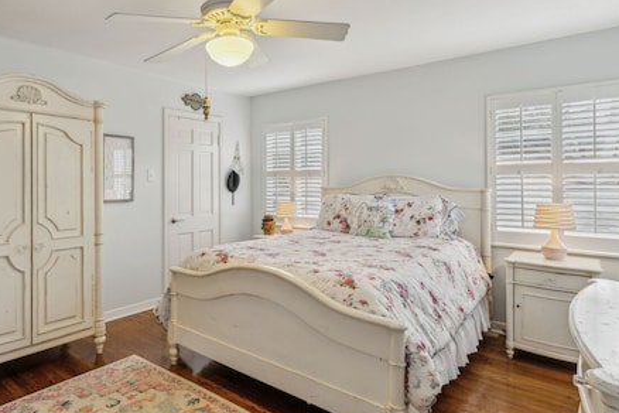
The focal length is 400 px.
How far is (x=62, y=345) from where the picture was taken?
3214 millimetres

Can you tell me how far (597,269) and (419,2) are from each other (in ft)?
7.32

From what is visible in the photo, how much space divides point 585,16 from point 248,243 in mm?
3001

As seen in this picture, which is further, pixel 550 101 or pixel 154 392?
pixel 550 101

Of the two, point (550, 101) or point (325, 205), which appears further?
point (325, 205)

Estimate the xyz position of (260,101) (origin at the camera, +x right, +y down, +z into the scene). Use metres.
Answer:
(-0.70, -1.46, 5.40)

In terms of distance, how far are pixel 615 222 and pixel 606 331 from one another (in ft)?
8.22

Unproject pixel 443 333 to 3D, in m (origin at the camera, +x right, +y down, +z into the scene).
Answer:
(0.74, 0.71, 2.43)

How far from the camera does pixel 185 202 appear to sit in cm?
460

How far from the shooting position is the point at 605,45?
133 inches

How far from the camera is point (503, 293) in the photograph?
3842 millimetres

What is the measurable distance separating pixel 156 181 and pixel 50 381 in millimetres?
2197

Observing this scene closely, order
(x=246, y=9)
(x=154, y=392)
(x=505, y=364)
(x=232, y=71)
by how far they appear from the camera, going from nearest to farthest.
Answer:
(x=246, y=9) < (x=154, y=392) < (x=505, y=364) < (x=232, y=71)

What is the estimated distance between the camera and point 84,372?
277 cm

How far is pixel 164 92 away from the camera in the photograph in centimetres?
427

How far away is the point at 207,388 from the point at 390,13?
285 cm

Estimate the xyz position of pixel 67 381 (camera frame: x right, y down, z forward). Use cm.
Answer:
(-167, 120, 262)

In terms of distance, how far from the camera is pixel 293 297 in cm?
228

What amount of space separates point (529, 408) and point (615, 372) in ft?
5.91

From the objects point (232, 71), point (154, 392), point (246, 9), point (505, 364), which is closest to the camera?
point (246, 9)

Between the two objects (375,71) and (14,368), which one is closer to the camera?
(14,368)

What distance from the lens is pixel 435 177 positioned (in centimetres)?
415

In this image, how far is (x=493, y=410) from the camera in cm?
257
